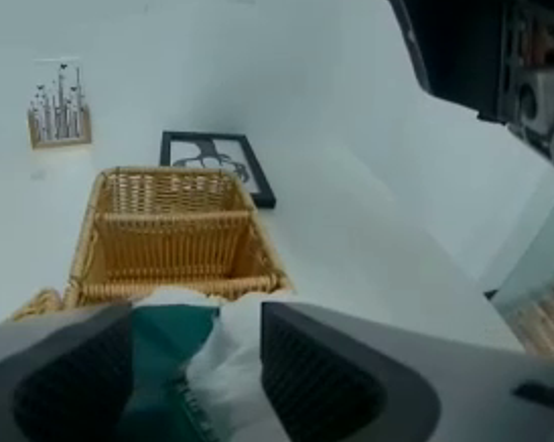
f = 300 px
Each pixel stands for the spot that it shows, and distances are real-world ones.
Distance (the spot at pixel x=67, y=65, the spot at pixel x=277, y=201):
38.3 cm.
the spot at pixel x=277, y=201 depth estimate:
42.2 cm.
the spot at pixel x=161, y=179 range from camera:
26.1 cm.
